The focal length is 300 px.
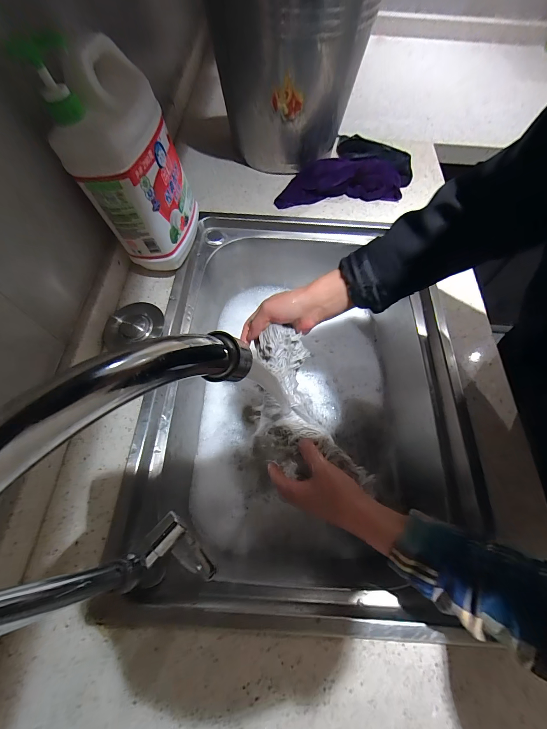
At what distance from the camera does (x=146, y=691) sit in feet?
0.901

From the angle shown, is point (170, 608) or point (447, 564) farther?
point (170, 608)

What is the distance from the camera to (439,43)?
0.882 metres

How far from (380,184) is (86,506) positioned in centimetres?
68.3

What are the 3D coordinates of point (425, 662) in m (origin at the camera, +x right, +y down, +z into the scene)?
(0.146, 0.287, 0.289)

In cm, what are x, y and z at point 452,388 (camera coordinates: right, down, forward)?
(25.4, 3.5, 42.7)

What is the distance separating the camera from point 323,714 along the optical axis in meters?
0.271

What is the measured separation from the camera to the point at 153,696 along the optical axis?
0.899 ft

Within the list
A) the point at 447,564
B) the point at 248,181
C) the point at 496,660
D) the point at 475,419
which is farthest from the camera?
the point at 248,181

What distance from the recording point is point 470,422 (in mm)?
405

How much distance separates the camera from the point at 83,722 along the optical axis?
26.5 cm

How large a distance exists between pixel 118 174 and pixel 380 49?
1012 mm

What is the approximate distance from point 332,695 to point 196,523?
0.841 feet

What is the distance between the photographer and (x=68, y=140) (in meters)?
0.313

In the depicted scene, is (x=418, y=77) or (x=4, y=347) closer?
(x=4, y=347)

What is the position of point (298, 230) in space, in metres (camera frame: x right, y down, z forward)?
(0.047, -0.246, 0.552)

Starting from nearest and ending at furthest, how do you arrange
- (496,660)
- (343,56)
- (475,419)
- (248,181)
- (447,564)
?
(447,564) < (496,660) < (475,419) < (343,56) < (248,181)

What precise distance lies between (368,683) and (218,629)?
0.487 ft

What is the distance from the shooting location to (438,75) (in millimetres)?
847

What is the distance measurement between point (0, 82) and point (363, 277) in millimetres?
394

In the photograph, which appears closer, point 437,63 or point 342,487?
point 342,487

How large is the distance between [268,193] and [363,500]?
0.555 meters

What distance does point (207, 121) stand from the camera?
2.297 feet
